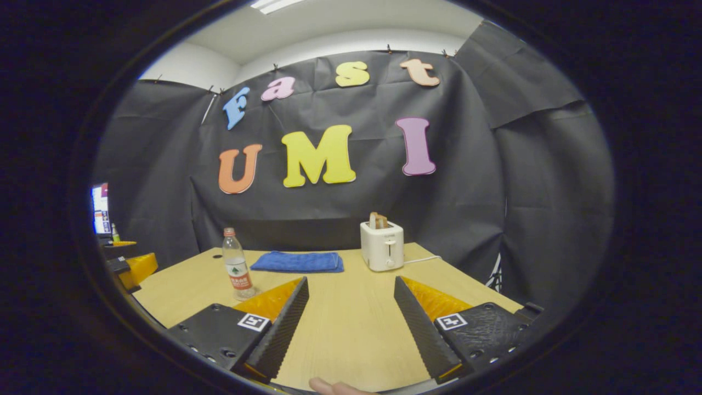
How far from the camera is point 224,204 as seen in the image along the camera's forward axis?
2.778ft

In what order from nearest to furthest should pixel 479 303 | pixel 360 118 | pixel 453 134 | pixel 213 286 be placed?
1. pixel 479 303
2. pixel 213 286
3. pixel 453 134
4. pixel 360 118

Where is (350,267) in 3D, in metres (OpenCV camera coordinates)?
(0.013, 0.232, 0.661)

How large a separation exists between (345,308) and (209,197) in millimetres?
997

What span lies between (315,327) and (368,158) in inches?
28.55

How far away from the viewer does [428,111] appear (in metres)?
0.626

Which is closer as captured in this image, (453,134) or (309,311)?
(309,311)

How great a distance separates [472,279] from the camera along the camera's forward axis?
0.425 m

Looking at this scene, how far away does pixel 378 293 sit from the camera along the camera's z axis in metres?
0.463

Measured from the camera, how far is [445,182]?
2.246 feet

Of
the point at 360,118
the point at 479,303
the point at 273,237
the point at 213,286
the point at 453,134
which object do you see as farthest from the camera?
the point at 273,237

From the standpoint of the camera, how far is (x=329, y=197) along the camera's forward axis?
31.90 inches

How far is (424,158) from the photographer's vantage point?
678 millimetres

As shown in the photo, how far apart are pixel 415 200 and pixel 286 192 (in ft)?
1.980

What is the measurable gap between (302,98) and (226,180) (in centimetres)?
66.1

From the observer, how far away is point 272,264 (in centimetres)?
66.0

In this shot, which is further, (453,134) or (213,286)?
(453,134)

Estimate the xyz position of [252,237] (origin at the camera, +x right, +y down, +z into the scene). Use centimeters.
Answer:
(-52.5, 14.7, 89.0)

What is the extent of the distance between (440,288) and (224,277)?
74.6 cm

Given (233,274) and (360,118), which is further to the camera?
(360,118)

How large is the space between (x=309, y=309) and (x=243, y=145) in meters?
0.960

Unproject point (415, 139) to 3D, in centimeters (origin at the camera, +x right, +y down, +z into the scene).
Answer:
(29.1, -35.9, 67.1)

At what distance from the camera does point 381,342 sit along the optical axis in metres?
0.257
